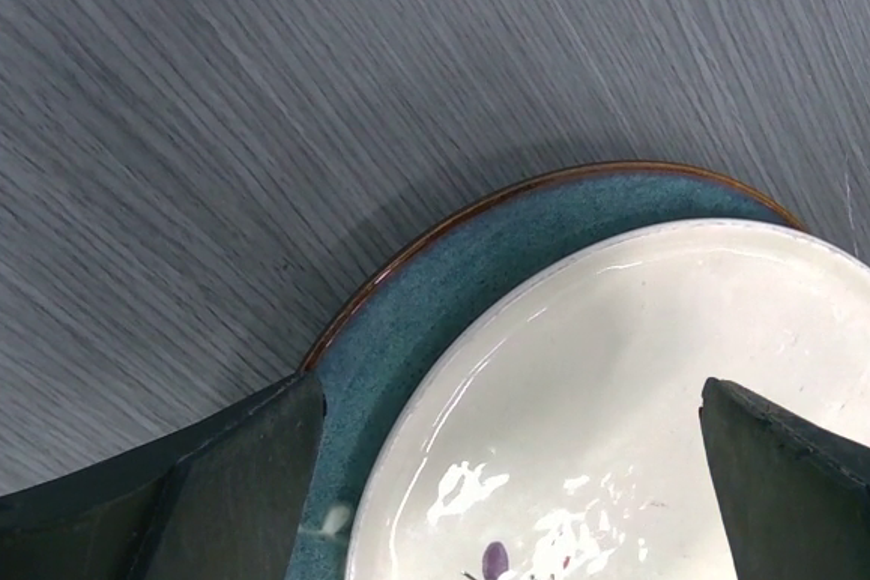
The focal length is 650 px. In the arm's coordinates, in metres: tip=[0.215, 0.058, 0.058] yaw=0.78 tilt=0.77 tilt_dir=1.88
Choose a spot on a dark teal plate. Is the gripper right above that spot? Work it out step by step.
Dark teal plate: pixel (585, 203)
Spot straight below the gripper: (477, 367)
Error right in the image ≈ 0.034 m
Error up in the image ≈ 0.041 m
Image right, in the arm's axes = (cos(yaw), sin(yaw)) = (cos(0.78), sin(0.78)) = (0.711, 0.703)
Image up, in the arm's axes = (-sin(yaw), cos(yaw)) = (-0.703, 0.711)
Move = error right × image right + error up × image up = 0.034 × (0.711, 0.703) + 0.041 × (-0.703, 0.711) = (-0.005, 0.053) m
Goal = tip + move = (0.215, 0.058) + (-0.005, 0.053) = (0.210, 0.111) m
Length of the move = √((-0.005)² + 0.053²) = 0.053 m
Lined up (within 0.02 m)? 0.053 ≥ 0.02, so no
